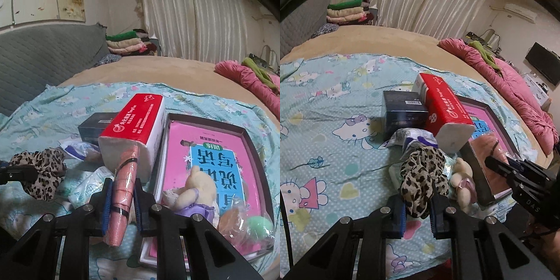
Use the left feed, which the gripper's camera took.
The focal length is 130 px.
What width must the gripper clear to close on the pink packet @ (124, 193) in mm? Tell me briefly.
Answer:
Probably around 16 millimetres.
At what distance from the camera does the plush bear @ (197, 190) appear in mm? Tell me briefly.
Answer:
Around 128 millimetres.
distance from camera to the pink packet @ (124, 193) in mm? Tell me briefly.
Answer:
Estimated at 94 millimetres.
